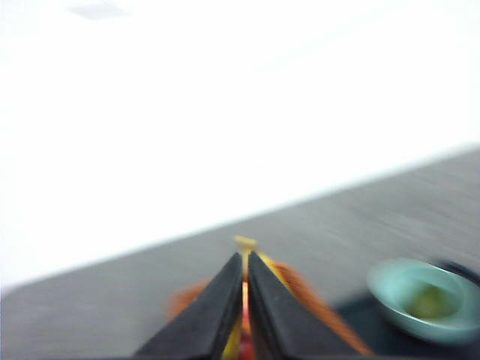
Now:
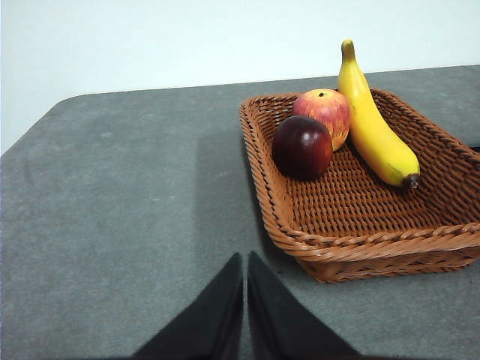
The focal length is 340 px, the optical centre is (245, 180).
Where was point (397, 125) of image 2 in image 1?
hidden
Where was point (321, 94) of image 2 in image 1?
hidden
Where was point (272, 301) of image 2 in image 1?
on the gripper
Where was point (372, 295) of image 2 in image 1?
out of view
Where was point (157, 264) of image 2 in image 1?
out of view
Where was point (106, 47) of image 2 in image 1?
[14, 242]
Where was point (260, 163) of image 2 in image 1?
out of view
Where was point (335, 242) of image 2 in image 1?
out of view
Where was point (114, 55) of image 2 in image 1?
[22, 248]
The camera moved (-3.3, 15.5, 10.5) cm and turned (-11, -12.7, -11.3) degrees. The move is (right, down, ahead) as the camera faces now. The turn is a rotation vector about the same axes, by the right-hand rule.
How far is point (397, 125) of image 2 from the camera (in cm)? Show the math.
In image 1: hidden, so can't triangulate
Depth ≈ 38.8 cm
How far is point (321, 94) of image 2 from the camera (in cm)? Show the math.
In image 1: hidden, so can't triangulate
Depth ≈ 38.4 cm
